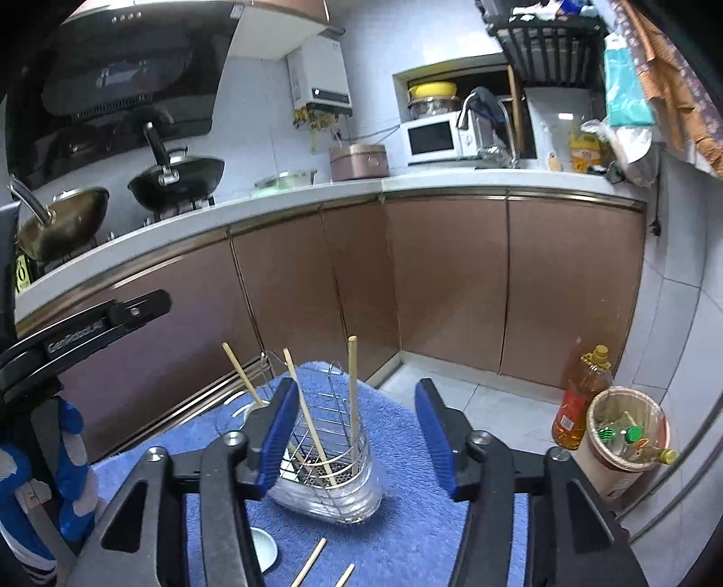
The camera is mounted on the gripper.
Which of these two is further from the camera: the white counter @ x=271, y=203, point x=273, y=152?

Point x=273, y=152.

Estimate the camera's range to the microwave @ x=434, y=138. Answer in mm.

1174 mm.

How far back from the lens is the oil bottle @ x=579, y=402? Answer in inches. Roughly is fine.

23 in.

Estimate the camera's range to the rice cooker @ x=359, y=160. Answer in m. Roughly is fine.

1.20 m.

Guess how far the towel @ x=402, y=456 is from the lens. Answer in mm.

314 mm.

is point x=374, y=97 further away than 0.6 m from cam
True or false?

True.

